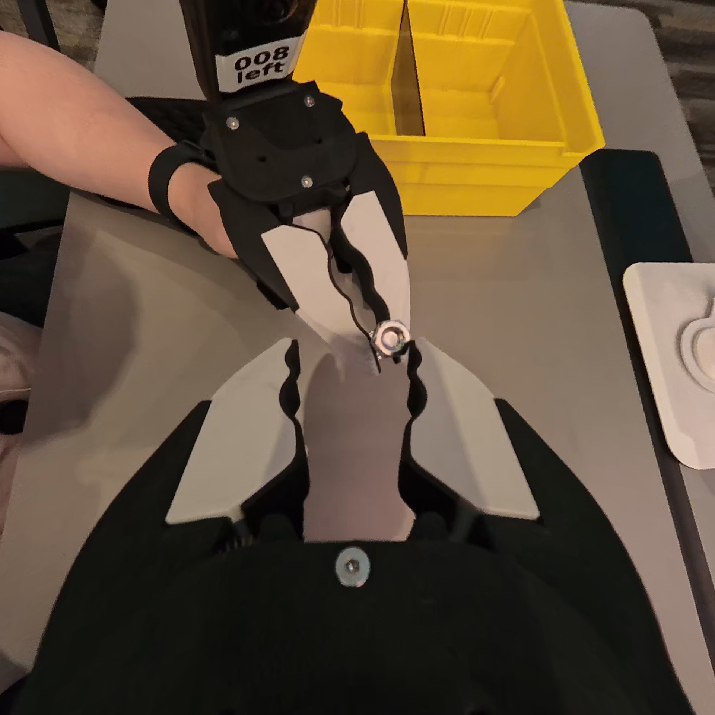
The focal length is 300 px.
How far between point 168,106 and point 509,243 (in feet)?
1.297

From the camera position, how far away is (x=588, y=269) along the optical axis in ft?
1.127

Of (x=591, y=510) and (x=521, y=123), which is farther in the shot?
(x=521, y=123)

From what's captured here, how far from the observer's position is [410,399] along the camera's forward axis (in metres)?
0.108

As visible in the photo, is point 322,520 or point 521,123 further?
point 521,123

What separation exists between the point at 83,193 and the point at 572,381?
0.540 m

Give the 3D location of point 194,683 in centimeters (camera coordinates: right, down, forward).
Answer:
(-2.1, 4.2, 3.9)

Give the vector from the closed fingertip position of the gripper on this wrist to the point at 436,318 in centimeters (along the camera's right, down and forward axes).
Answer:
(8.4, -3.4, 16.5)

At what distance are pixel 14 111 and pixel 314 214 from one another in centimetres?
28.3

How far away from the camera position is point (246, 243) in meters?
0.145

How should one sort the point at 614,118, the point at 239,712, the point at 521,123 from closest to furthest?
the point at 239,712 < the point at 521,123 < the point at 614,118

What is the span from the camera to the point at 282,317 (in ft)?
0.969

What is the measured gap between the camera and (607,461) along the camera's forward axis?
0.964ft

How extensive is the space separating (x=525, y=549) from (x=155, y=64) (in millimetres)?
548

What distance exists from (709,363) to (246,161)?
0.471m

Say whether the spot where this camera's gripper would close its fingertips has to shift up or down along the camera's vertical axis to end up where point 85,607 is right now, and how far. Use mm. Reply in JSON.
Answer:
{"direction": "down", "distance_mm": 47}

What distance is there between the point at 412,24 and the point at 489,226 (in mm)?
227

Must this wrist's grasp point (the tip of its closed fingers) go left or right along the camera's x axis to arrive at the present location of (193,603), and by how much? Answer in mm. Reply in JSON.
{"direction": "left", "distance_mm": 23}

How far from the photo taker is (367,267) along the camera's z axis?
0.160m

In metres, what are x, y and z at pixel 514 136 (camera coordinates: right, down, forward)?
(0.181, -0.253, 0.344)

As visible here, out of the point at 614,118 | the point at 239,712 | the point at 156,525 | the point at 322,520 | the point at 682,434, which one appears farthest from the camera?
the point at 614,118

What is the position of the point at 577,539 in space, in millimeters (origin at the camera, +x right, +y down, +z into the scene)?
(42, 35, 58)

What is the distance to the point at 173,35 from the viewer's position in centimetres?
36.2

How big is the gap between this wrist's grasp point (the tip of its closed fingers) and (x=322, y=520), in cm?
18.5

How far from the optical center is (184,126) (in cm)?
31.3

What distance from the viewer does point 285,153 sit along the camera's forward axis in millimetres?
147
